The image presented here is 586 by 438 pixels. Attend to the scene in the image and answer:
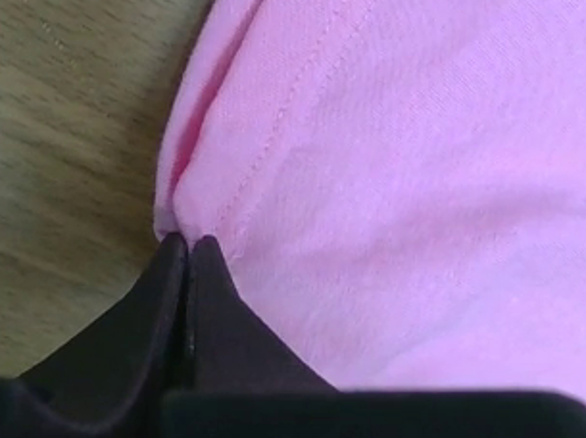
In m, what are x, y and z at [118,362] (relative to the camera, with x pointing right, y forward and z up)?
(-0.020, 0.084, -0.016)

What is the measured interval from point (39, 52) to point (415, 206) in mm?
89

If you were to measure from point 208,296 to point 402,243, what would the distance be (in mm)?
77

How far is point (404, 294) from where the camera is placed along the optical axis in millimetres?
179

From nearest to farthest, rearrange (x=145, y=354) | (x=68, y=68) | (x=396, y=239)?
(x=145, y=354) < (x=68, y=68) < (x=396, y=239)

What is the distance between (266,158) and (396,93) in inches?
1.25

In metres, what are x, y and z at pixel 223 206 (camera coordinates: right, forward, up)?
(-0.015, 0.160, 0.003)

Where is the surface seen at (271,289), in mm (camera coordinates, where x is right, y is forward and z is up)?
(-5, 171, -15)

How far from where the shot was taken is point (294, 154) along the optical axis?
0.529 feet

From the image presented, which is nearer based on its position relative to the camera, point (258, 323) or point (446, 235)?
point (258, 323)

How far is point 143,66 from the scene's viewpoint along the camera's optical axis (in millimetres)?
150

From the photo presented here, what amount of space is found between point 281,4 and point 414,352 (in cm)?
8.8

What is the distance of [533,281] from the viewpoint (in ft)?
0.619

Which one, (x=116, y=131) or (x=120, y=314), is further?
(x=116, y=131)

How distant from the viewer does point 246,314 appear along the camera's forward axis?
10.2cm

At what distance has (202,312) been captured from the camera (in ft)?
0.333

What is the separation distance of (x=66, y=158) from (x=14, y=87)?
0.058ft

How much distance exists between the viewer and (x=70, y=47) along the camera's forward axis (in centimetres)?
14.4

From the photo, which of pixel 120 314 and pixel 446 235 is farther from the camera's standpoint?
pixel 446 235

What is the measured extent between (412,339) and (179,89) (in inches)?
3.20

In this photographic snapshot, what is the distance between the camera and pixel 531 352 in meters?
0.197

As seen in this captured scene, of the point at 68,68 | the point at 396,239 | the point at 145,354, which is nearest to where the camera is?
the point at 145,354

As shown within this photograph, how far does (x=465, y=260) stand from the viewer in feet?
0.591
